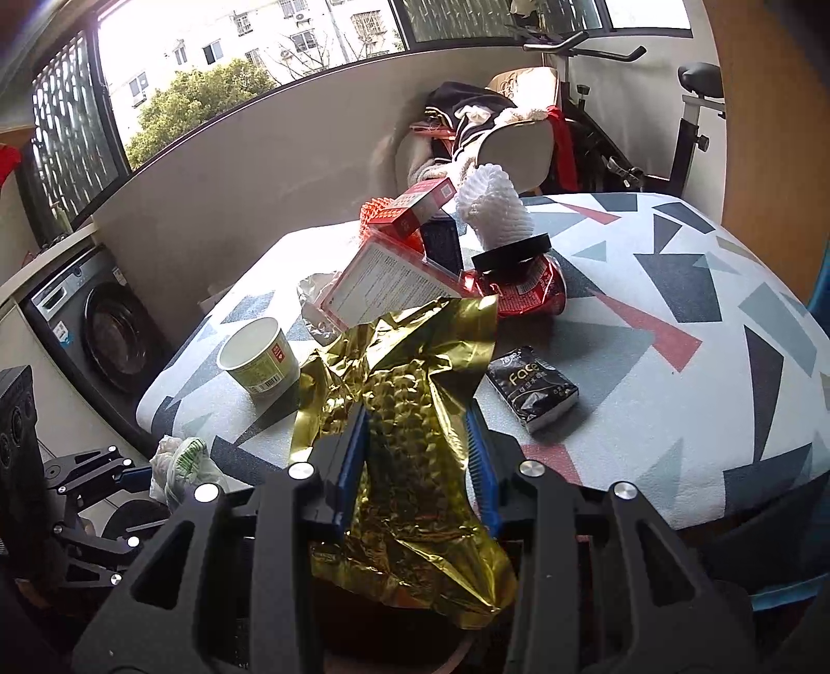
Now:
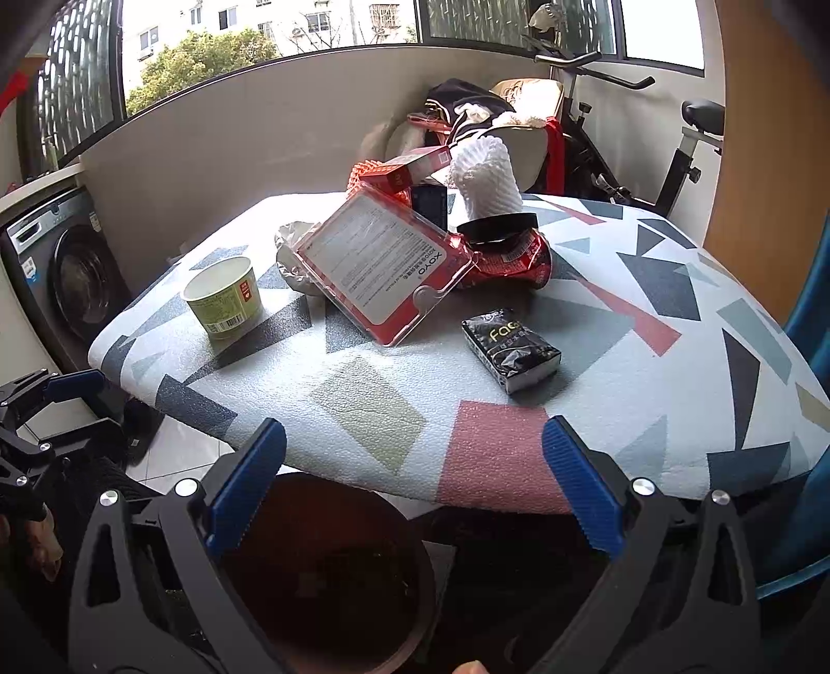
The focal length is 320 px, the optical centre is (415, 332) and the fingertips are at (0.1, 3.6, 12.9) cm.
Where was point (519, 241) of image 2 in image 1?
[531, 271]
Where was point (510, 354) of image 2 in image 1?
[529, 398]
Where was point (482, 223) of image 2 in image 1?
[494, 254]
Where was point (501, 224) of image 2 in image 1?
[514, 250]
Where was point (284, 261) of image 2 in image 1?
[309, 317]
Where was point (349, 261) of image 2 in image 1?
[371, 313]
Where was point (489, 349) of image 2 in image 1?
[510, 394]
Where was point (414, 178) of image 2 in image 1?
[421, 219]
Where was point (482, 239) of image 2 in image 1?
[497, 267]
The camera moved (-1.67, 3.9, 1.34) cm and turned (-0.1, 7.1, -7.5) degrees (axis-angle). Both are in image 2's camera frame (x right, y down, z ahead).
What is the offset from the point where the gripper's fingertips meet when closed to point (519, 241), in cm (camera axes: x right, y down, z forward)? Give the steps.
In image 1: (531, 271)
Lens distortion: too large to triangulate
Depth ≈ 28.6 cm
Right of the camera ≈ 9.9 cm
Down from the camera ≈ -8.7 cm
Offset = (right, down, depth) − fingertips = (9.9, -8.7, 28.6) − (0.1, 3.6, 12.9) = (9.8, -12.3, 15.7) cm
Is that point where the fingertips would close? no
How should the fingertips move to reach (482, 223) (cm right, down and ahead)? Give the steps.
In image 1: (494, 254)
Lens distortion: too large to triangulate
Depth ≈ 30.3 cm
Right of the camera ≈ 6.8 cm
Down from the camera ≈ -11.0 cm
Offset = (right, down, depth) − fingertips = (6.8, -11.0, 30.3) − (0.1, 3.6, 12.9) = (6.7, -14.6, 17.4) cm
Is that point where the fingertips would close? no
